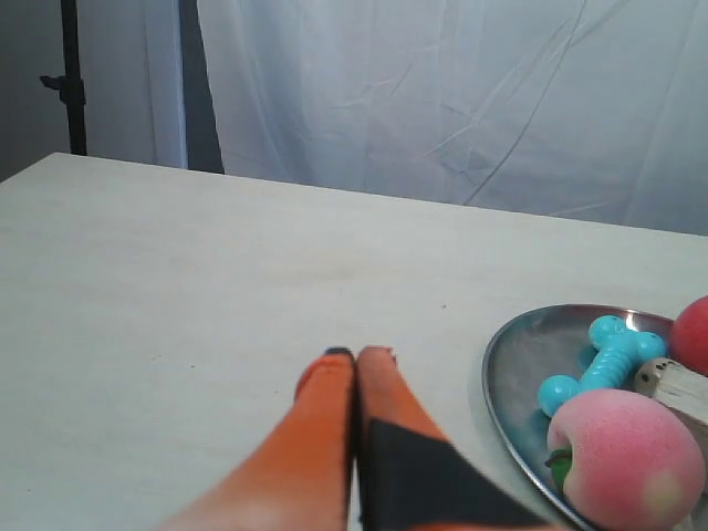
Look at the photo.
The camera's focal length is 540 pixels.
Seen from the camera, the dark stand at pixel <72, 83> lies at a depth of 75.4 centimetres.
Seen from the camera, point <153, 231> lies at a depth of 57.0 centimetres.
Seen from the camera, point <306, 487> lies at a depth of 6.7 centimetres.
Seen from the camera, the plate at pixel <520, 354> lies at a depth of 44.2 centimetres.
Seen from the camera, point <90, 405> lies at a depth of 35.9 centimetres.
